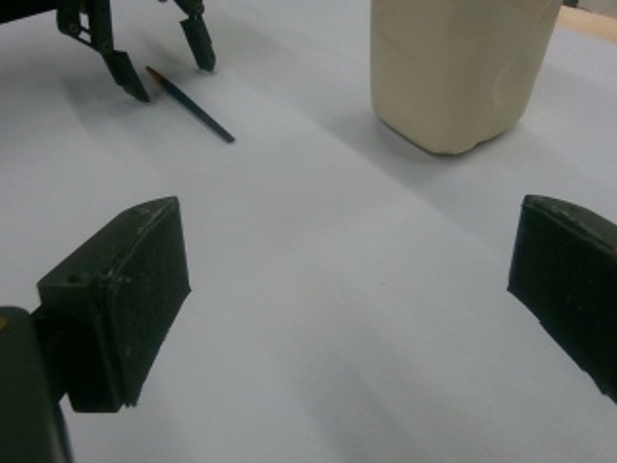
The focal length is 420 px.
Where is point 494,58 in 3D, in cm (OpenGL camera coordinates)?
(9.5, 8.8, -21.1)

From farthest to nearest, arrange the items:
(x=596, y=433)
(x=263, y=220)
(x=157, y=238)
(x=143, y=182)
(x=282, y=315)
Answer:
1. (x=143, y=182)
2. (x=263, y=220)
3. (x=282, y=315)
4. (x=596, y=433)
5. (x=157, y=238)

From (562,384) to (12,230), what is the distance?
29.5 centimetres

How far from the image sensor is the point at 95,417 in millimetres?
170

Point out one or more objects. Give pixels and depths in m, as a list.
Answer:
- pen (195, 105): 0.322 m
- cup (457, 66): 0.210 m

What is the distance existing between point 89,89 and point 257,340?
0.29 m

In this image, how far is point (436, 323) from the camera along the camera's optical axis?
0.18m

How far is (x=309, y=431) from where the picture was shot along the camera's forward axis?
15.7cm

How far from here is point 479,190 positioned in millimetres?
234

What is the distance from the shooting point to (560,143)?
254mm

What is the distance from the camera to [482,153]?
0.26 metres

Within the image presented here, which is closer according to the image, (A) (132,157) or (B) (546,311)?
(B) (546,311)

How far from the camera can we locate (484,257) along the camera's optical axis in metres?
0.20

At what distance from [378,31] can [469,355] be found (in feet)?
0.59

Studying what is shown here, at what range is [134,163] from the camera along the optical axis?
28.5 cm

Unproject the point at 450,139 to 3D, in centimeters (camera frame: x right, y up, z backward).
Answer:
(8.3, 5.4, -24.2)

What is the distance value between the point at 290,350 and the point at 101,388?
11.7 centimetres

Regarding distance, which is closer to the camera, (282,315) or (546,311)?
(546,311)
